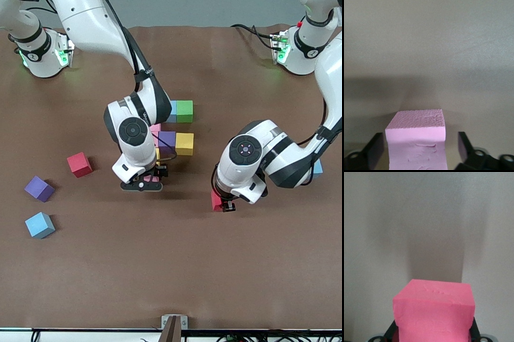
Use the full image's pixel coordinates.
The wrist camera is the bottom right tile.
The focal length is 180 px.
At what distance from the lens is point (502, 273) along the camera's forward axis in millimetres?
220

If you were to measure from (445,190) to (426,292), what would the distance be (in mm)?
132

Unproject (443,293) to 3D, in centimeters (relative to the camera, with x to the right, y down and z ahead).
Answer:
(1.2, 3.0, 14.4)

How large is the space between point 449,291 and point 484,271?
0.299 ft

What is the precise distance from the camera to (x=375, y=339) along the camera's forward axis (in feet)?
0.383

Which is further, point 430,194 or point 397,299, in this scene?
point 430,194

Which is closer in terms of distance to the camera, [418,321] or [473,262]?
[418,321]

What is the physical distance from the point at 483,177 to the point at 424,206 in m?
0.079

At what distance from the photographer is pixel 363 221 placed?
0.227m

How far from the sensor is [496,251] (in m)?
0.217

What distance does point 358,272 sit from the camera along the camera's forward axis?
9.30 inches

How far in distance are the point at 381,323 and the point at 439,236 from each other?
0.143m

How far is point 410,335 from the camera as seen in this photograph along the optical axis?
0.429ft

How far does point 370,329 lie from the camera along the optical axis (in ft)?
0.806

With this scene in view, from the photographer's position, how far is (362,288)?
0.783 ft

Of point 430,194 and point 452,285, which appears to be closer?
point 452,285

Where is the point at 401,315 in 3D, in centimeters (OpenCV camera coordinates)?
(-2.0, 4.3, 13.0)
